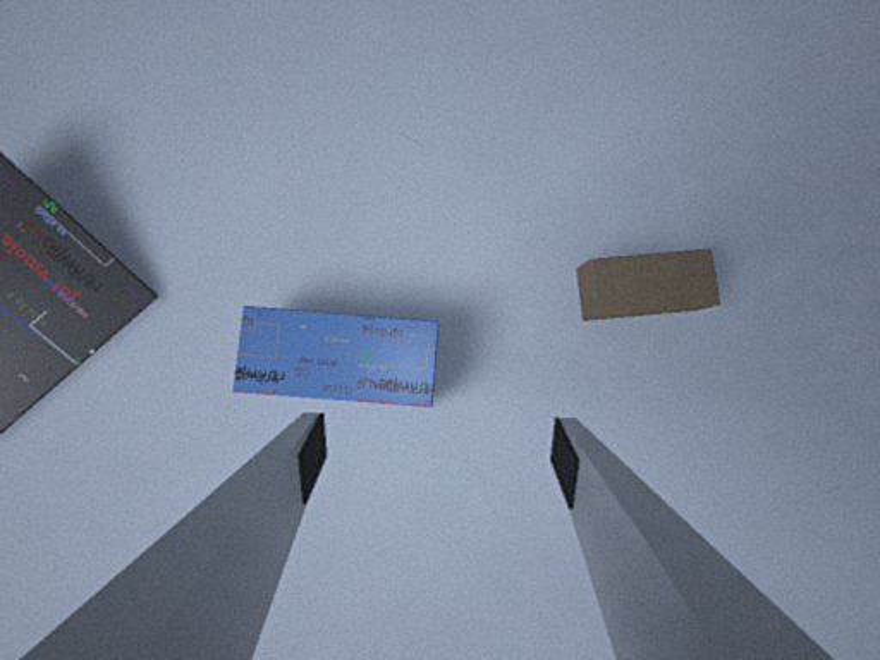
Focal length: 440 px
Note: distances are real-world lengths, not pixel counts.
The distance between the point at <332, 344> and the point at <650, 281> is 6 inches.
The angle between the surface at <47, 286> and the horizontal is 17°.
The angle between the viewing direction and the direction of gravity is 6°.
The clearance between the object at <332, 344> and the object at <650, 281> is 3 inches.
